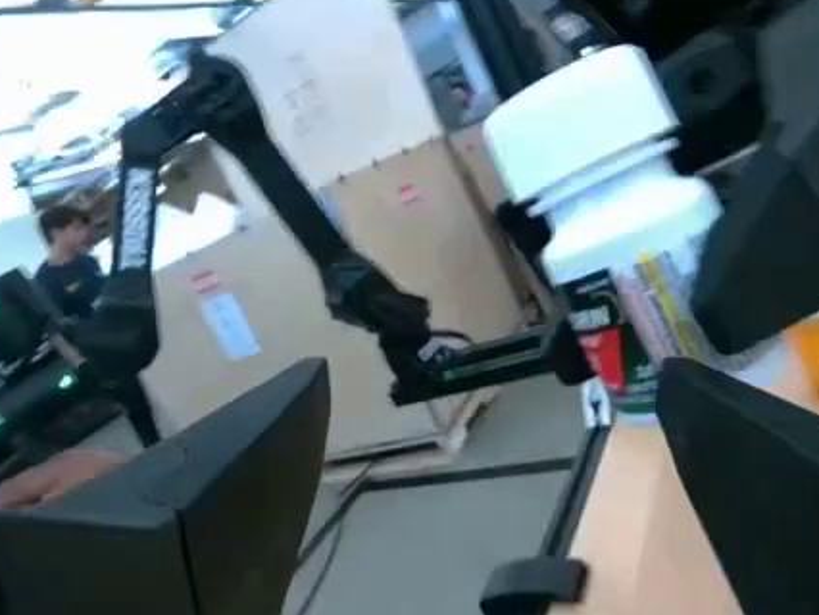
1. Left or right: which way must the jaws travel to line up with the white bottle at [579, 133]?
right
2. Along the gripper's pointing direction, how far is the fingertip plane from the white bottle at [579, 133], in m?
about 0.023 meters
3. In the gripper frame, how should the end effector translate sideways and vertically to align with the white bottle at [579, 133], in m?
right by 0.017 meters, then up by 0.039 meters
